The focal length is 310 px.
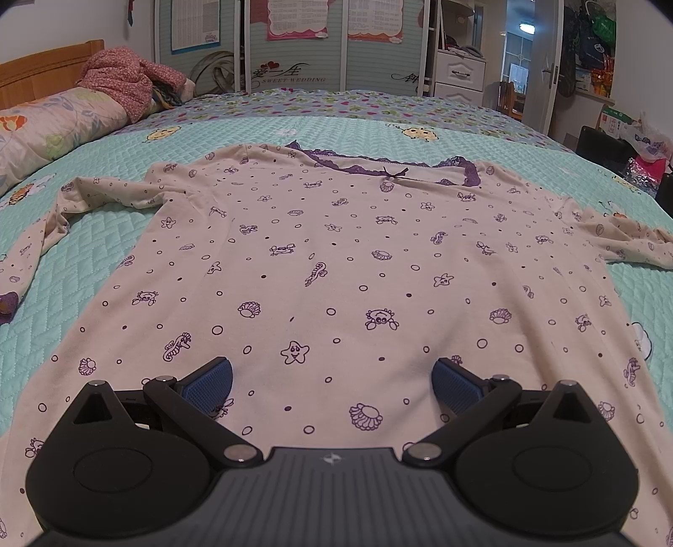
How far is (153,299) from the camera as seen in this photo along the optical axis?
0.529 ft

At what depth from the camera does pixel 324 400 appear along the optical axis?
11.9 cm

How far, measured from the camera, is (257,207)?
0.252 meters

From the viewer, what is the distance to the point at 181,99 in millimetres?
1098

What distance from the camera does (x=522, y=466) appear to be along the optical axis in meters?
0.045

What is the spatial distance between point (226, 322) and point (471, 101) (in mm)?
2334

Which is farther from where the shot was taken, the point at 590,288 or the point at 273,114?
the point at 273,114

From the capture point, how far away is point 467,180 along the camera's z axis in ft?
1.062

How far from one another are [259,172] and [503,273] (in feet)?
0.857

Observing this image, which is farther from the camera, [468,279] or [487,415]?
[468,279]

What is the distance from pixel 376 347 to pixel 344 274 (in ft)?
0.181

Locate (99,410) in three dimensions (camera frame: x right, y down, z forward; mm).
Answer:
(-69, 37, 68)

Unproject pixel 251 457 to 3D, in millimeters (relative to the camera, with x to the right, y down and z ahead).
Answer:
(-17, 35, 56)

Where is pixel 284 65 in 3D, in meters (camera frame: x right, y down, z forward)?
(-0.321, -1.522, 1.748)

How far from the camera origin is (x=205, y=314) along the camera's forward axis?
15.5cm

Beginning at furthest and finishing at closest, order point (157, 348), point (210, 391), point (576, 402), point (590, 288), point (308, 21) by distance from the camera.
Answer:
point (308, 21) → point (590, 288) → point (157, 348) → point (210, 391) → point (576, 402)

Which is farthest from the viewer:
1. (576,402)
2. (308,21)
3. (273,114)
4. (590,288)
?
(308,21)

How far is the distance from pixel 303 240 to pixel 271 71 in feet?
7.155

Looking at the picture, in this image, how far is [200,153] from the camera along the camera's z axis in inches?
16.40

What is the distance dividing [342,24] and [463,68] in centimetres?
87.7

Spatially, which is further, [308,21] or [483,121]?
[308,21]

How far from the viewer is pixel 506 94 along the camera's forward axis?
315.4cm

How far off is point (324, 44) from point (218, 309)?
2.213 meters
